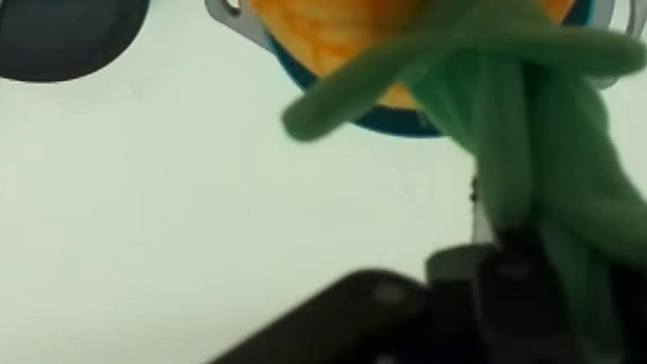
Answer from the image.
The surface at (332, 211) or the surface at (39, 10): which one is farther away from the camera? Answer: the surface at (332, 211)
Identify whichever of the surface at (232, 354) and the surface at (511, 217) lies farther from the camera. Answer: the surface at (511, 217)
what depth is the surface at (68, 201) at
No need to be exact. Answer: 473 mm
